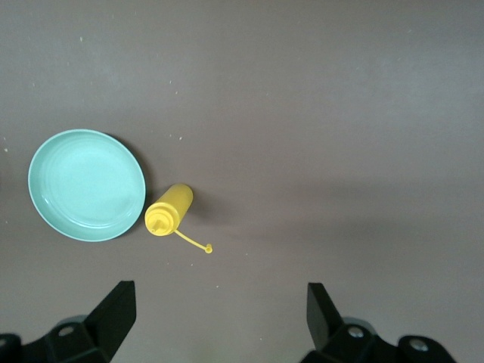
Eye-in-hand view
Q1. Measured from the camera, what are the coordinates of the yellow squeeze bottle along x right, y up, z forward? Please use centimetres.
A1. [-10.5, -4.3, 38.3]

